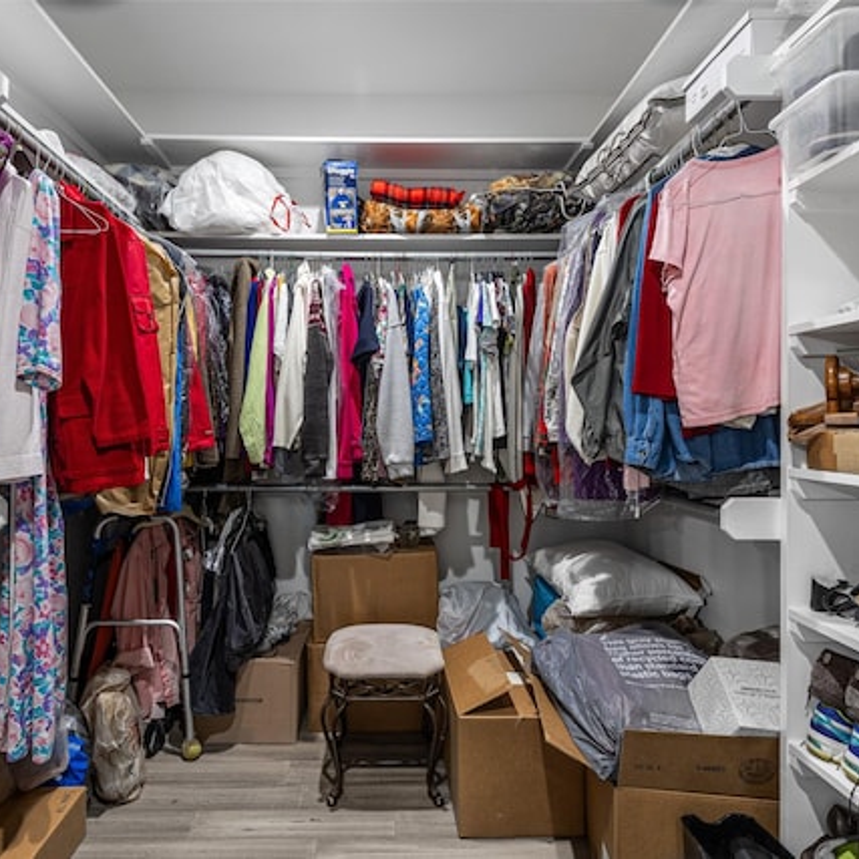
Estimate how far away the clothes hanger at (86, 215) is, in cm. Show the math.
Opposite edges: (60, 223), (108, 223)
Physical size parallel to the image plane ≈ 12.8 cm
Apparent size = 108 − 60 = 48 px
Focal length ≈ 670 px
Distance from the camera = focal length × physical size / apparent size = 670 × 12.8 / 48 = 178.7 cm
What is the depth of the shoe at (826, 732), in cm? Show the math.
Opposite edges: (836, 708), (817, 757)
Physical size parallel to the image plane ≈ 10.8 cm
Apparent size = √((836 − 817)² + (757 − 708)²) = 53 px
Distance from the camera = focal length × physical size / apparent size = 670 × 10.8 / 53 = 136.5 cm
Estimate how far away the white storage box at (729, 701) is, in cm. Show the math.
Opposite edges: (688, 694), (781, 694)
Physical size parallel to the image plane ≈ 23.1 cm
Apparent size = 781 − 688 = 93 px
Distance from the camera = focal length × physical size / apparent size = 670 × 23.1 / 93 = 166.4 cm
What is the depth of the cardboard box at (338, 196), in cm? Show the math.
Opposite edges: (340, 159), (341, 234)
Physical size parallel to the image plane ≈ 30.9 cm
Apparent size = √((341 − 340)² + (234 − 159)²) = 75 px
Distance from the camera = focal length × physical size / apparent size = 670 × 30.9 / 75 = 276.0 cm
